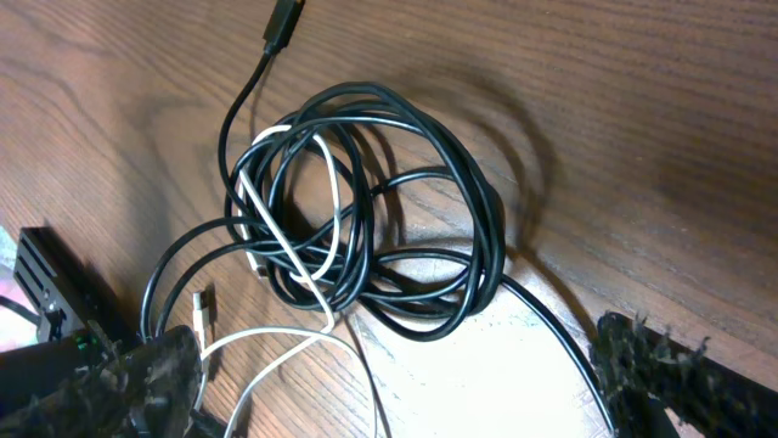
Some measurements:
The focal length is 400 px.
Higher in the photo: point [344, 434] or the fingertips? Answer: the fingertips
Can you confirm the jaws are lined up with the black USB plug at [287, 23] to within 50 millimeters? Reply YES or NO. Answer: NO
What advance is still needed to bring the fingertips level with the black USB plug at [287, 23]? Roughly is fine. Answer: 173 millimeters
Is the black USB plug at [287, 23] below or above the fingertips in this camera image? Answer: above
